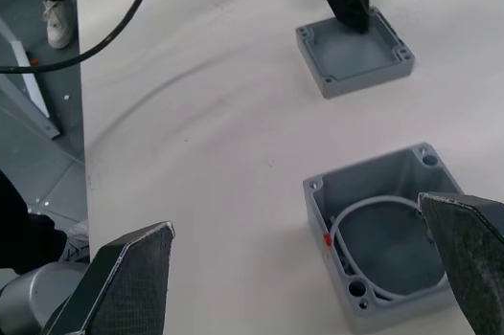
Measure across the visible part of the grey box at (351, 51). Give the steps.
Actual size ≈ 7.8 cm
Edge pixels: (308, 64), (398, 39)
Apparent size = √((398 − 308)² + (64 − 39)²) = 93 px
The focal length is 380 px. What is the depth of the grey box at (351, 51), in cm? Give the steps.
Depth = focal length × actual size ÷ apparent size = 380 × 7.8 ÷ 93 = 31.9 cm
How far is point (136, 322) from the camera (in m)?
0.07
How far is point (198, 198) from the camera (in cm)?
25.1
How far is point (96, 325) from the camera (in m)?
0.06
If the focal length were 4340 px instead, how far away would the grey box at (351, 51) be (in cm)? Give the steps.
Depth = focal length × actual size ÷ apparent size = 4340 × 7.8 ÷ 93 = 364.0 cm
